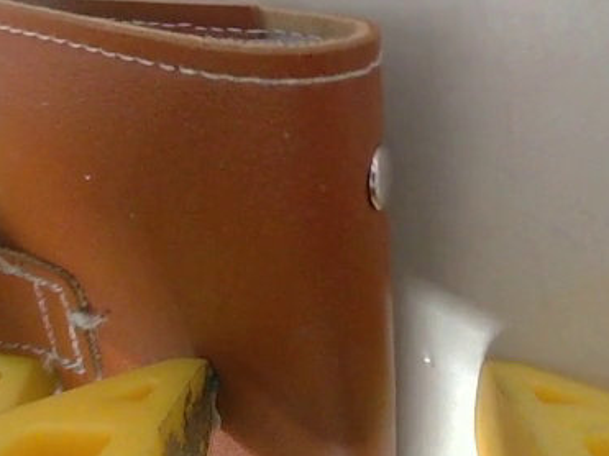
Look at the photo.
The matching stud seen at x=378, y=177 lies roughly 3.8 cm from the fingertips.
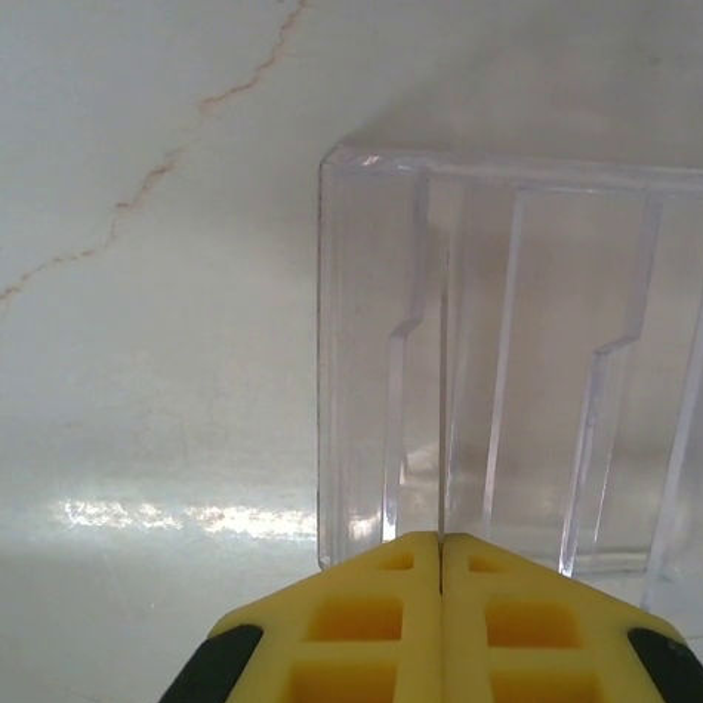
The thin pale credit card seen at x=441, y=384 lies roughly 5.2 cm from the fingertips.
